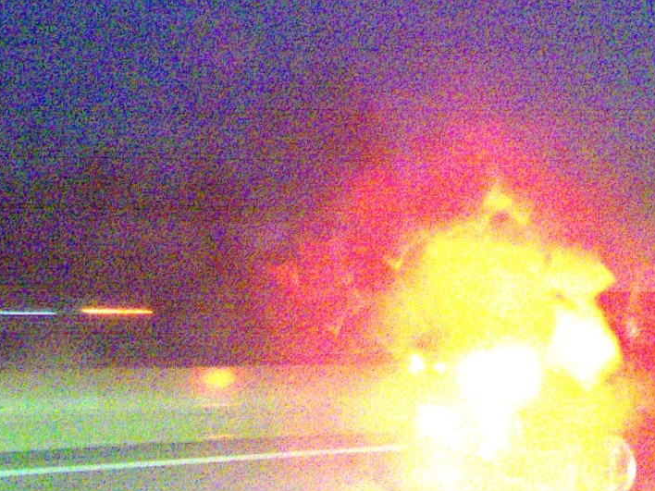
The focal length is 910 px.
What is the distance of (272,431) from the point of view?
5491 millimetres

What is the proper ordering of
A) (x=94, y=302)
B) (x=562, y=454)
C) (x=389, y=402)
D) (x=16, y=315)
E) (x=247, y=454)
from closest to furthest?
1. (x=247, y=454)
2. (x=389, y=402)
3. (x=562, y=454)
4. (x=16, y=315)
5. (x=94, y=302)

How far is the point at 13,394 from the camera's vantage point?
385 inches

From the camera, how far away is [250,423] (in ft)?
17.9

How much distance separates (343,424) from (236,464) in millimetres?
720

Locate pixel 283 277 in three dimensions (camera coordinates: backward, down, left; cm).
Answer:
(-572, 20, 25)

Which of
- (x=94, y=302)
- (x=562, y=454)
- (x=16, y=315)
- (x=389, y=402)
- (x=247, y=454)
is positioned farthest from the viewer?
(x=94, y=302)

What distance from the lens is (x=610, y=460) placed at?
6410 millimetres

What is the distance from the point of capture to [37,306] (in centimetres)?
3848

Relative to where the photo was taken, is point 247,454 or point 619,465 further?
point 619,465

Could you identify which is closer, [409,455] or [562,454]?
[409,455]

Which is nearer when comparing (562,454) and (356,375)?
(356,375)

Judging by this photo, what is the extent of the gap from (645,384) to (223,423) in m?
3.17

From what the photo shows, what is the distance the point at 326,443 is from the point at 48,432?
5064mm

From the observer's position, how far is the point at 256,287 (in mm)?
5728

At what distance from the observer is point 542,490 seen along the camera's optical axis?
6996 millimetres

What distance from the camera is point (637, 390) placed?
6.52 m

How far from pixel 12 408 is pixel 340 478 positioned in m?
5.13

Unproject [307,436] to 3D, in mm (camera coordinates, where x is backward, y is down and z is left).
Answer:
(-5595, 1122, 113)

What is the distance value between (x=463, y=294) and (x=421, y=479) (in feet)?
4.16

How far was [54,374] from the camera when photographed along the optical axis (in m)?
9.92

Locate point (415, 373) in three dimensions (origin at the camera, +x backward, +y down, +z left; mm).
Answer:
(-5926, 806, -584)

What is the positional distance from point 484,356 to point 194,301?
1.90 metres
